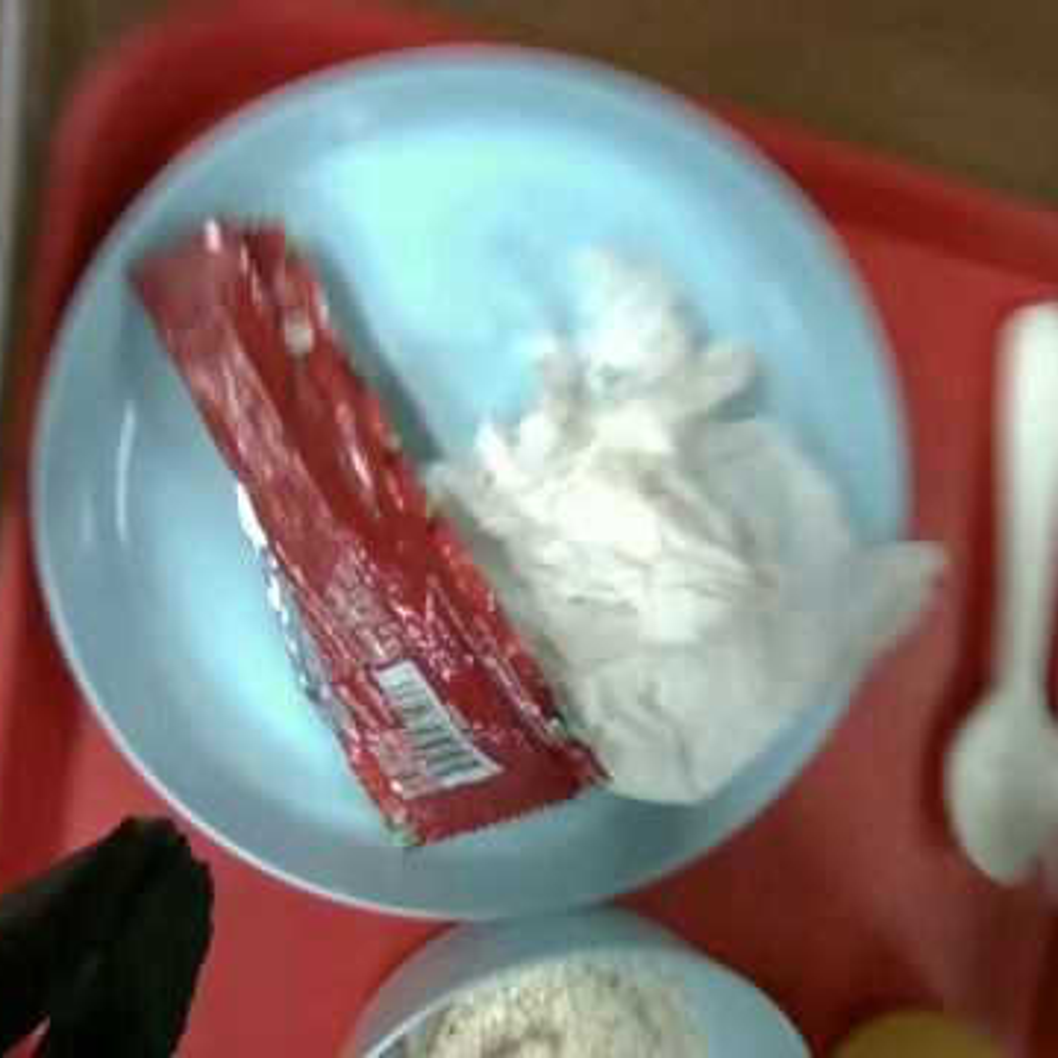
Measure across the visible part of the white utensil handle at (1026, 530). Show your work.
Actual size ~ 10.2 cm
Opposite edges: (1013, 681), (1047, 304)
Size in pixels = sqrt((1047 - 1013)**2 + (681 - 304)**2) = 379 px
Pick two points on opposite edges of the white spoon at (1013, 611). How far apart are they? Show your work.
Actual size ~ 15.6 cm
Opposite edges: (994, 877), (1035, 308)
Size in pixels = sqrt((1035 - 994)**2 + (877 - 308)**2) = 570 px
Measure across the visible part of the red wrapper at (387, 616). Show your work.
Actual size ~ 13.1 cm
Opposite edges: (172, 248), (506, 819)
Size in pixels = sqrt((506 - 172)**2 + (819 - 248)**2) = 662 px
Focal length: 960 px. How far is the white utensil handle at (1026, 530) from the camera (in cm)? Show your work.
Depth = focal length * actual size / size in pixels = 960 * 10.2 / 379 = 25.8 cm
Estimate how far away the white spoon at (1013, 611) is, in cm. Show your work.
Depth = focal length * actual size / size in pixels = 960 * 15.6 / 570 = 26.3 cm
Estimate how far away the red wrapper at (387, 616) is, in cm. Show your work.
Depth = focal length * actual size / size in pixels = 960 * 13.1 / 662 = 19.0 cm
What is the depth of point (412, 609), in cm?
18.7
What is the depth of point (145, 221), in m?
0.176
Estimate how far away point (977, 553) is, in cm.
26.3
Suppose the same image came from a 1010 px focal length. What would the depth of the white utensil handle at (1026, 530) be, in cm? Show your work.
Depth = focal length * actual size / size in pixels = 1010 * 10.2 / 379 = 27.2 cm
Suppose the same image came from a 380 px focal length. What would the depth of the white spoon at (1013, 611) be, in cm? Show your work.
Depth = focal length * actual size / size in pixels = 380 * 15.6 / 570 = 10.4 cm
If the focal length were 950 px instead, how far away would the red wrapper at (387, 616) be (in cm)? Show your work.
Depth = focal length * actual size / size in pixels = 950 * 13.1 / 662 = 18.8 cm
